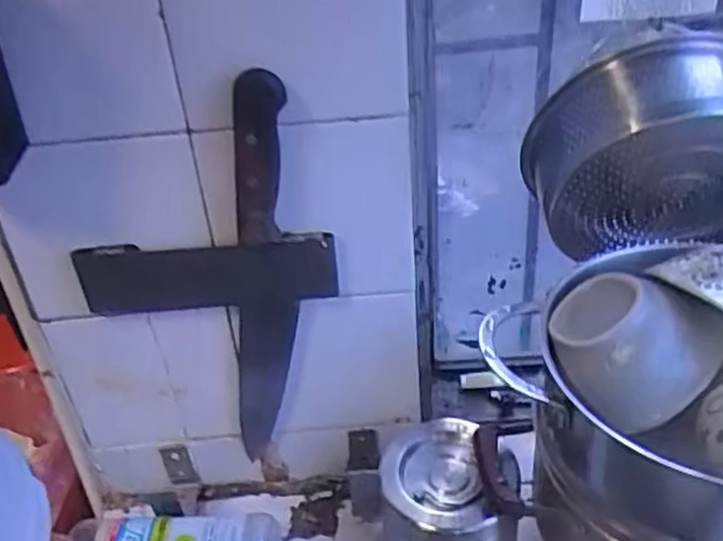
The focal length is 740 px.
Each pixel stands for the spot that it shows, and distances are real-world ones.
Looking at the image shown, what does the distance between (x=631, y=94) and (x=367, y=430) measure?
1.182 ft

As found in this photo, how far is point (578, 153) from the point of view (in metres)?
0.548

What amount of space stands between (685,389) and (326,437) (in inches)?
12.75

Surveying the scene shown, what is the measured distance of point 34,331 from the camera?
0.608 meters

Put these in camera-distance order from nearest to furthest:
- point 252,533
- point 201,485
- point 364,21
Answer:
point 364,21 → point 252,533 → point 201,485

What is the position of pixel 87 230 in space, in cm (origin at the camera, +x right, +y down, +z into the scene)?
(-20.2, -2.9, 54.7)

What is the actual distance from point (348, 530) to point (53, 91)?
0.439m

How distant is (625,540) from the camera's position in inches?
20.05

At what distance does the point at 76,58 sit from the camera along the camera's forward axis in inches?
19.44

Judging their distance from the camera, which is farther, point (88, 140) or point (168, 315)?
point (168, 315)

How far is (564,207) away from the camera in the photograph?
0.599 meters

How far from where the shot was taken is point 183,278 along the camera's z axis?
0.572m

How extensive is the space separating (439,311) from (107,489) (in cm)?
36.6

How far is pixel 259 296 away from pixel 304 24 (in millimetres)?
210

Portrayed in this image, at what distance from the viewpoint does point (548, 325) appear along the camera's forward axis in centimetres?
53.9

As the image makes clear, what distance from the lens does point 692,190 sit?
564 mm

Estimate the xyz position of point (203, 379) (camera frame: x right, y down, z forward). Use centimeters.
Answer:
(-13.6, 9.4, 64.1)

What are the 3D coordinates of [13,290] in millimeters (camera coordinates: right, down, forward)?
(-276, 16, 589)

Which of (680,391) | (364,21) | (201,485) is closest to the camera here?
(680,391)

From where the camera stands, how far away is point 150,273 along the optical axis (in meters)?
0.567

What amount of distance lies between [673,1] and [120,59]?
0.419m

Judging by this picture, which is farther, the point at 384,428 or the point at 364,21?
the point at 384,428

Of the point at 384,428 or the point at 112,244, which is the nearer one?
the point at 112,244
